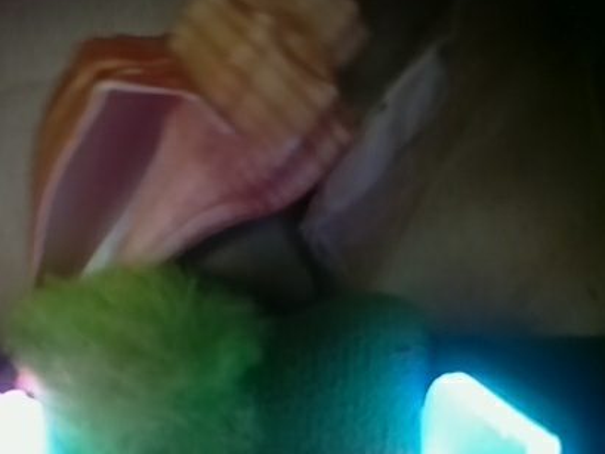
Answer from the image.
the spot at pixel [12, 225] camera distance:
6.5 centimetres.
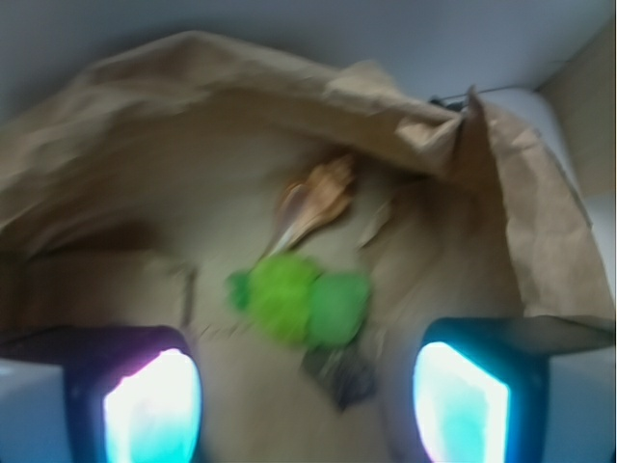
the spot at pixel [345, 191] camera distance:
17.0 centimetres.
